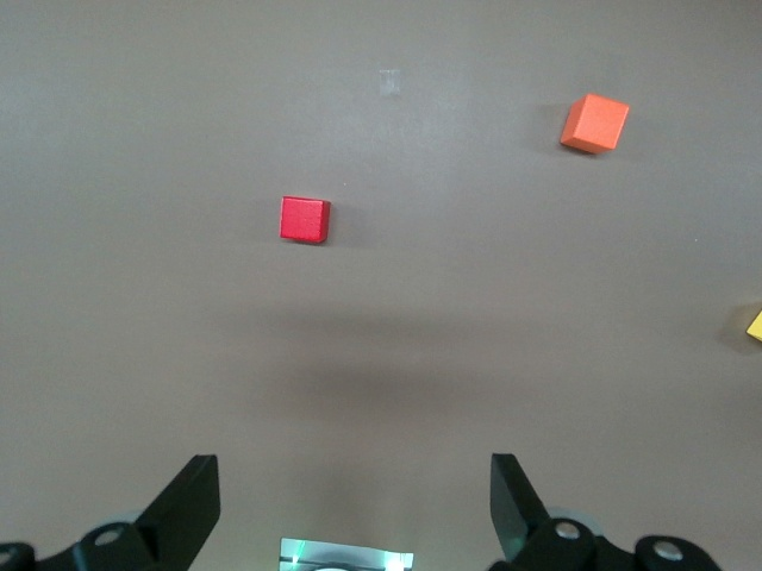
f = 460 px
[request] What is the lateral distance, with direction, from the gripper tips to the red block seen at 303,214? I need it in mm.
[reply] It comes to 86 mm left.
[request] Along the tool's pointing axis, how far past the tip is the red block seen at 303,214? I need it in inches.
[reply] 15.3 in.
